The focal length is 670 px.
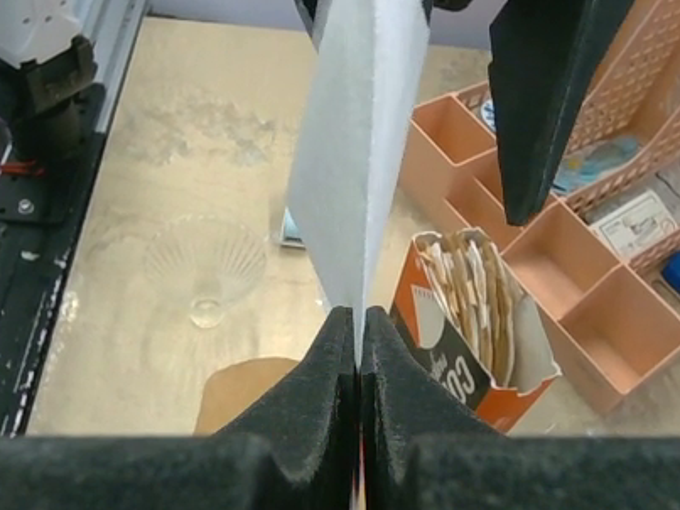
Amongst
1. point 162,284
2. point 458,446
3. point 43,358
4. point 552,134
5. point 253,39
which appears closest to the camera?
point 458,446

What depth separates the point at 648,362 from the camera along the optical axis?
584 mm

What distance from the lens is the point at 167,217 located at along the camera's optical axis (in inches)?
25.72

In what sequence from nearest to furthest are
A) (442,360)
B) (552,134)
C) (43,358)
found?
1. (552,134)
2. (442,360)
3. (43,358)

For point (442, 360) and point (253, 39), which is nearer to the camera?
point (442, 360)

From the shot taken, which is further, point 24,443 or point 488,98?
point 488,98

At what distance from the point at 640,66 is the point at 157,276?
54.0cm

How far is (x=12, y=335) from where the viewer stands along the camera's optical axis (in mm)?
559

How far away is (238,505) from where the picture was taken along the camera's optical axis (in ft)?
0.111

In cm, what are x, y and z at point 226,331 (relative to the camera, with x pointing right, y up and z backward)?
(-9.9, -6.7, -58.6)

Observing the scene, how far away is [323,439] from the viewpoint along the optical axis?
0.252 feet

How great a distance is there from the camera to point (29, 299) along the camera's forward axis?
0.580 m

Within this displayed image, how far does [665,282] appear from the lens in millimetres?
668

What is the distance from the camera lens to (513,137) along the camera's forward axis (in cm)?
19.1

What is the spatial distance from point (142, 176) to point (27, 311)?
0.180 m

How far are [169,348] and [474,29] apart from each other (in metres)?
0.587

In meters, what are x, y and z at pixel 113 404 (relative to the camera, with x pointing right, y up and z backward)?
(-0.181, -0.119, -0.536)

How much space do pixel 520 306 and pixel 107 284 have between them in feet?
1.184

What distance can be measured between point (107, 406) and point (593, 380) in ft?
1.332

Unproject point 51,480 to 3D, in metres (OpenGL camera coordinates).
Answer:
(-0.015, -0.011, -0.034)

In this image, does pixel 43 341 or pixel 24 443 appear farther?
pixel 43 341

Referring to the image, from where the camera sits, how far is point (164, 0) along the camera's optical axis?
34.39 inches

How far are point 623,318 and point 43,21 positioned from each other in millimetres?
552
